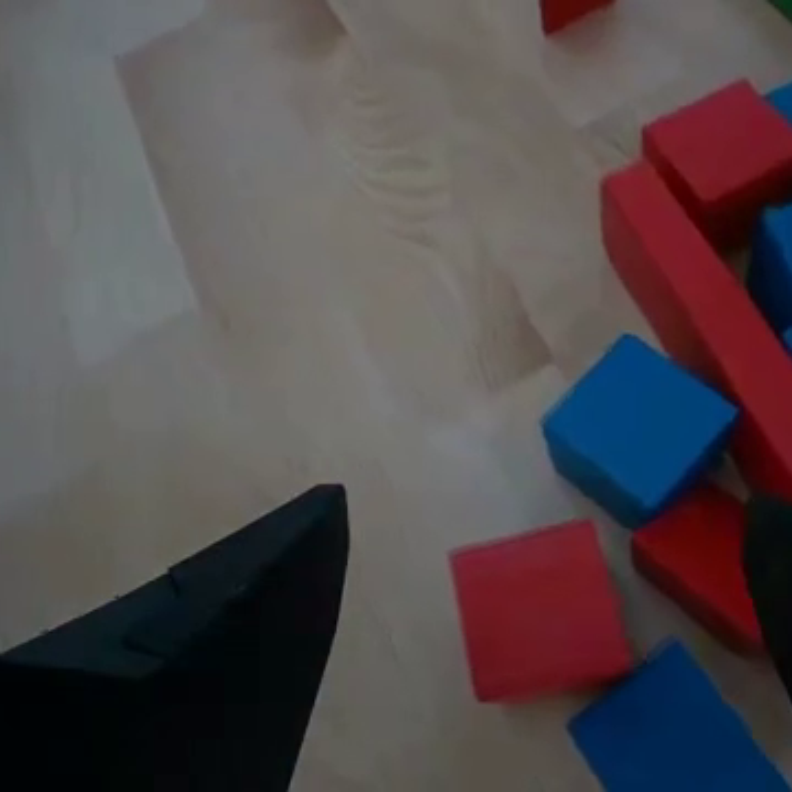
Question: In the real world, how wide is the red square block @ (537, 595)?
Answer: The red square block @ (537, 595): about 3.1 centimeters.

